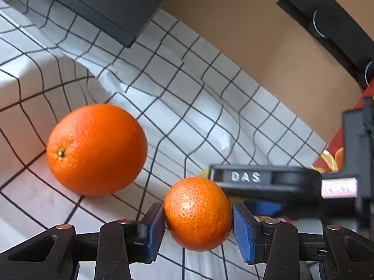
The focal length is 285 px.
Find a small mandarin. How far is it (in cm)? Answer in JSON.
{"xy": [197, 213], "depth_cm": 12.7}
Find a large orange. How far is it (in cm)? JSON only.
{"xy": [97, 149], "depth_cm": 17.3}
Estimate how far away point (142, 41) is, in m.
0.422
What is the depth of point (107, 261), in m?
0.072
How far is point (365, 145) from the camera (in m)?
0.169
